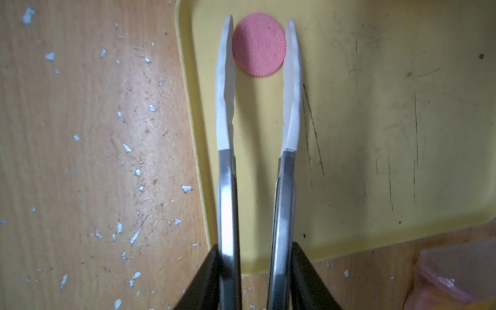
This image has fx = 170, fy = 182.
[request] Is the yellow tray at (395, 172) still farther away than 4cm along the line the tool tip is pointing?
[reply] yes
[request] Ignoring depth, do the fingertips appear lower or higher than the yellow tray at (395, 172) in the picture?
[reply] lower
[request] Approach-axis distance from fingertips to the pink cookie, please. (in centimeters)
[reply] 9.3cm
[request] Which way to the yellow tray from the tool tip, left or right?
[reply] right
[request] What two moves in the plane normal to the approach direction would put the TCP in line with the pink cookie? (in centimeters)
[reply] right: 0.5cm, then up: 10.1cm
